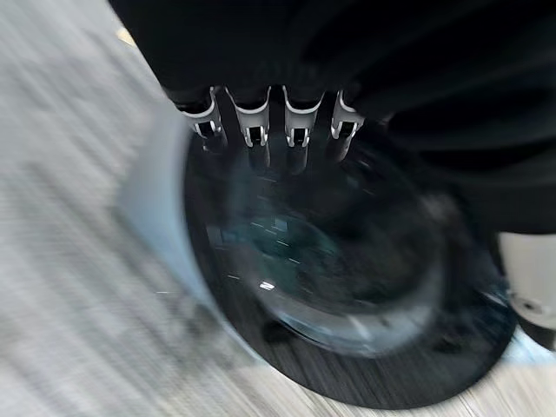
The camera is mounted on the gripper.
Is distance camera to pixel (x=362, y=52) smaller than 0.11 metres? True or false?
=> True
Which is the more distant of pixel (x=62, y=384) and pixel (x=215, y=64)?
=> pixel (x=62, y=384)
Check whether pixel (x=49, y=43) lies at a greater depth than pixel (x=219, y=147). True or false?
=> True
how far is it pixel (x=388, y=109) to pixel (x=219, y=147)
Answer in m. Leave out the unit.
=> 0.095
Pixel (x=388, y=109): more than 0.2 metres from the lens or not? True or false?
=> False
